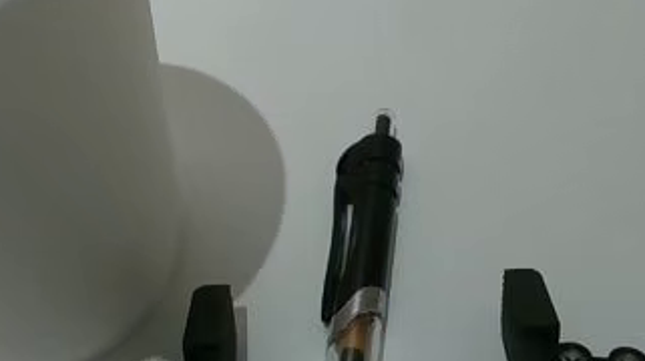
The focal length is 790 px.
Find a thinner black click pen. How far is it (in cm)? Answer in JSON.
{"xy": [366, 185], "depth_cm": 18.8}
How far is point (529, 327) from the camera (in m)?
0.150
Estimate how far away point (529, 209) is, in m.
0.195
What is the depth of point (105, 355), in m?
0.175
